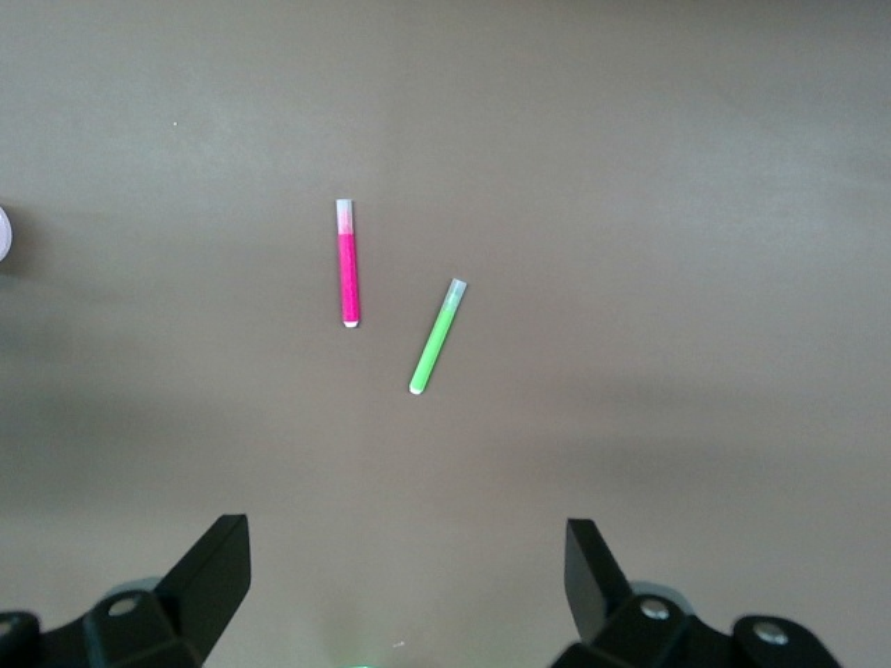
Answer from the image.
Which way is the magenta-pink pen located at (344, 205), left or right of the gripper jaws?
Should be left.
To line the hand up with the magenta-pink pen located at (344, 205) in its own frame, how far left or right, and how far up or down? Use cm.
Go 9.3 centimeters left and 14.8 centimeters up.
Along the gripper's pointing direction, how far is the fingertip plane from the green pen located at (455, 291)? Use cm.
41.6 centimeters in the pointing direction.
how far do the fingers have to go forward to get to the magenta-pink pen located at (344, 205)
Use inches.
Around 16.2 inches to go.
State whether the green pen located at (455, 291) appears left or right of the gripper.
Right for the green pen located at (455, 291).
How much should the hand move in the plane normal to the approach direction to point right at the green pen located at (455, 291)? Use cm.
Move the gripper 2.2 centimeters right and 5.9 centimeters up.
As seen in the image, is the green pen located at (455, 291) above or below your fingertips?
In the image, the green pen located at (455, 291) is above the fingertips.
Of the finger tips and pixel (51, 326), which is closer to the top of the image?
Pixel (51, 326) is nearer the top of the image than the finger tips.
